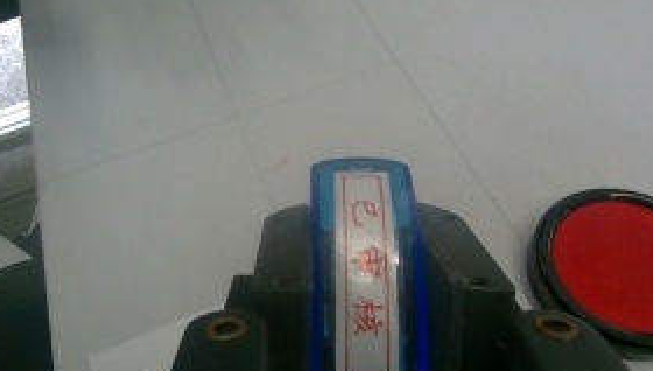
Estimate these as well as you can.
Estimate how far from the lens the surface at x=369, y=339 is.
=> approx. 8.0 cm
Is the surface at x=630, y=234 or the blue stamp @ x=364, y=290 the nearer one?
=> the blue stamp @ x=364, y=290
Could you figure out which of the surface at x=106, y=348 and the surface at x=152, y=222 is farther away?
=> the surface at x=152, y=222
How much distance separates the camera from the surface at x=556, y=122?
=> approx. 25.0 cm
